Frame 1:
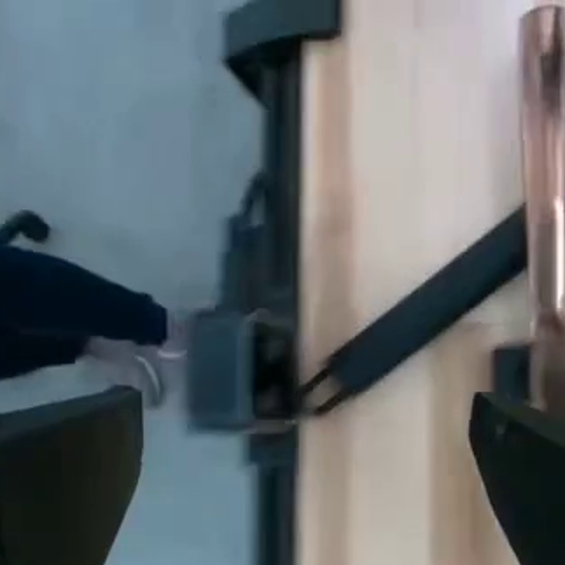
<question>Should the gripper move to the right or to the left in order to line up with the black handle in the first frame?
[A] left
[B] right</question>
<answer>B</answer>
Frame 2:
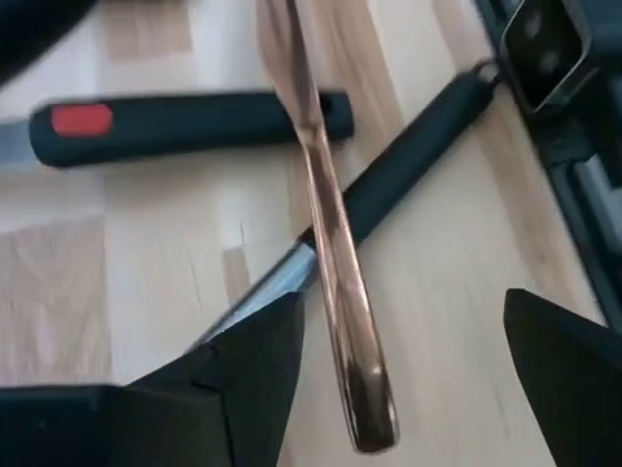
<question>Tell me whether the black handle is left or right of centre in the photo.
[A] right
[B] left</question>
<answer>A</answer>
